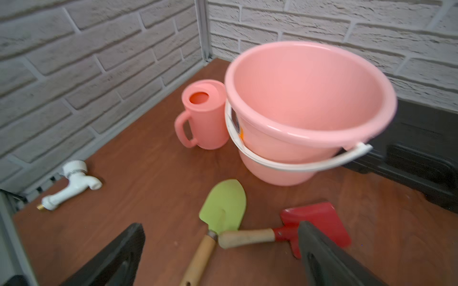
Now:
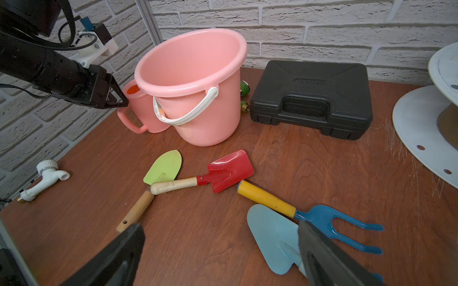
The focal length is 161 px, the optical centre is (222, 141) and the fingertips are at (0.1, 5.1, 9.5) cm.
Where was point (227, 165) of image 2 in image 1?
[308, 219]
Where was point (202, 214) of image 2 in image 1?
[281, 283]
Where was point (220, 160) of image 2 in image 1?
[298, 209]
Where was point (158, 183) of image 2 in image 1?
[230, 233]
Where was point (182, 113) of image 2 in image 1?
[281, 154]
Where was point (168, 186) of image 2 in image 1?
[241, 240]
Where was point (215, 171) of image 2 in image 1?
[294, 224]
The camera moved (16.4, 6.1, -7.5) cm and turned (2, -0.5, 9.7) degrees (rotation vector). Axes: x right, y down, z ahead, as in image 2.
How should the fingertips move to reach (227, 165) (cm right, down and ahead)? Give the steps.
In image 1: (308, 219)
Lens distortion: small
With the camera's turn undone = (308, 219) rotated by (-2, 0.5, -9.7) degrees = (324, 210)
Parallax in x = 324 − 227 = 97 px
Pixels from centre = 324 − 222 = 102 px
Depth = (focal length × move right − pixels from centre × move ahead) / parallax = (161 × 16.4 − 102 × (-7.5)) / 97 = (2640.4 − (-765)) / 97 = 3405.4 / 97 = 35.1 cm
Right of the camera ≈ 1.0 cm
Down from the camera ≈ 4.9 cm
Offset = (right, down, depth) − fingertips = (1.0, 4.9, 35.1) − (0.1, 5.1, 9.5) = (0.9, -0.2, 25.6) cm
Between the fingers? no
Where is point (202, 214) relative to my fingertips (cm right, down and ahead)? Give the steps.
In image 1: (281, 283)
Lens distortion: small
With the camera's turn undone = (281, 283) rotated by (-2, 0.5, -9.7) degrees = (309, 281)
Parallax in x = 309 − 202 = 107 px
Pixels from centre = 309 − 222 = 87 px
Depth = (focal length × move right − pixels from centre × move ahead) / parallax = (161 × 16.4 − 87 × (-7.5)) / 107 = (2640.4 − (-652.5)) / 107 = 3292.9 / 107 = 30.8 cm
Right of the camera ≈ -3.8 cm
Down from the camera ≈ 13.0 cm
Offset = (right, down, depth) − fingertips = (-3.8, 13.0, 30.8) − (0.1, 5.1, 9.5) = (-3.9, 7.9, 21.3) cm
Between the fingers? no
